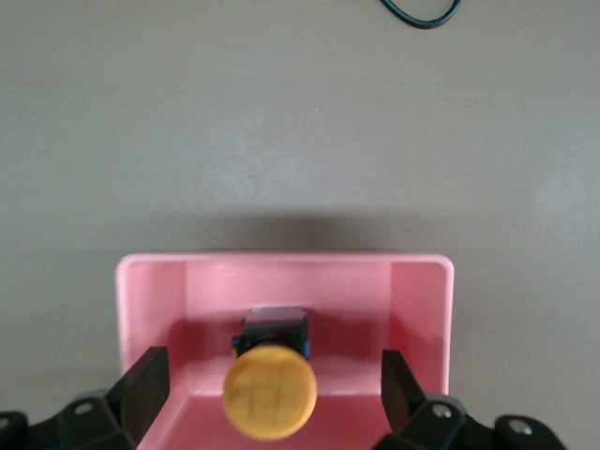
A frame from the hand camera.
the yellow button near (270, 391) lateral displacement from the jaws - 2 millimeters to the left
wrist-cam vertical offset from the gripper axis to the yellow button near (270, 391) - 5 millimeters down
